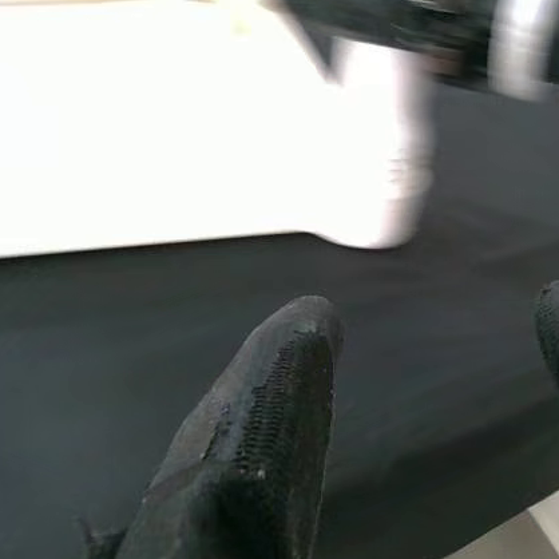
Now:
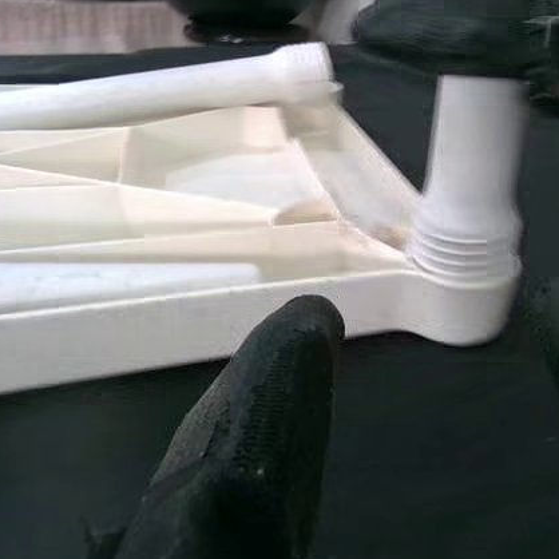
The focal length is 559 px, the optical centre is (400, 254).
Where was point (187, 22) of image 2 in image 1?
out of view
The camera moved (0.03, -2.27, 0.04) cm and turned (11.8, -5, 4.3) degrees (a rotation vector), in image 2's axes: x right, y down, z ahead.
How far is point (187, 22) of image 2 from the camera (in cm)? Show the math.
Match in image 1: out of view, so can't triangulate
Estimated depth ≈ 102.1 cm
